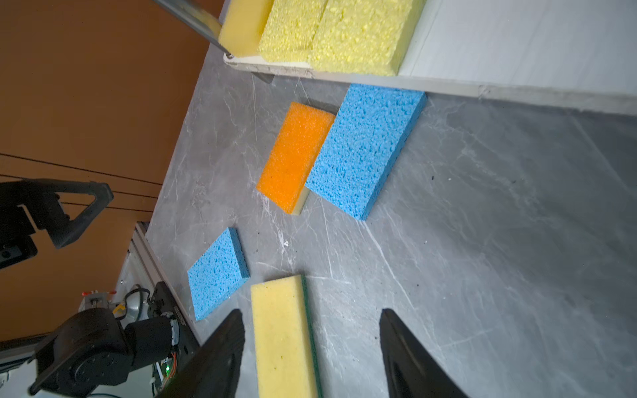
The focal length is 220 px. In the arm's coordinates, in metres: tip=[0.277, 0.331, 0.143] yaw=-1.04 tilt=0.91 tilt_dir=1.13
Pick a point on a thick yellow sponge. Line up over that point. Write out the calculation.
Thick yellow sponge: at (366, 29)
Where the gripper would land: (395, 283)
Gap right in the image ≈ 0.019 m, ignoring height (the point only appears left of the landing spot because of the viewpoint)
Gap up in the image ≈ 0.169 m
Image right, in the arm's axes = (cos(yaw), sin(yaw)) = (cos(-1.04), sin(-1.04)) = (0.506, -0.862)
Image up, in the arm's axes = (-sin(yaw), cos(yaw)) = (0.862, 0.506)
Move = gap right × image right + gap up × image up = 0.019 × (0.506, -0.862) + 0.169 × (0.862, 0.506) = (0.155, 0.069) m
New position = tip + move = (0.277, 0.331) + (0.155, 0.069) = (0.432, 0.400) m
Length of the move = √(0.155² + 0.069²) = 0.170 m
Lined up before the move (within 0.02 m)? 0.170 ≥ 0.02, so no
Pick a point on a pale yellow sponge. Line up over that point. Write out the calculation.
Pale yellow sponge: at (295, 15)
Where the gripper would land: (395, 283)
Gap right in the image ≈ -0.045 m
Gap up in the image ≈ 0.224 m
Image right, in the arm's axes = (cos(yaw), sin(yaw)) = (cos(-1.04), sin(-1.04)) = (0.506, -0.862)
Image up, in the arm's axes = (-sin(yaw), cos(yaw)) = (0.862, 0.506)
Move = gap right × image right + gap up × image up = -0.045 × (0.506, -0.862) + 0.224 × (0.862, 0.506) = (0.170, 0.152) m
New position = tip + move = (0.277, 0.331) + (0.170, 0.152) = (0.447, 0.483) m
Length of the move = √(0.170² + 0.152²) = 0.228 m
Lined up before the move (within 0.02 m)? 0.228 ≥ 0.02, so no
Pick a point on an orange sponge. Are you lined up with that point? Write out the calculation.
Orange sponge: at (306, 126)
Where the gripper would land: (395, 283)
Gap right in the image ≈ -0.079 m
Gap up in the image ≈ 0.159 m
Image right, in the arm's axes = (cos(yaw), sin(yaw)) = (cos(-1.04), sin(-1.04)) = (0.506, -0.862)
Image up, in the arm's axes = (-sin(yaw), cos(yaw)) = (0.862, 0.506)
Move = gap right × image right + gap up × image up = -0.079 × (0.506, -0.862) + 0.159 × (0.862, 0.506) = (0.097, 0.149) m
New position = tip + move = (0.277, 0.331) + (0.097, 0.149) = (0.374, 0.480) m
Length of the move = √(0.097² + 0.149²) = 0.178 m
Lined up (within 0.02 m)? 0.178 ≥ 0.02, so no
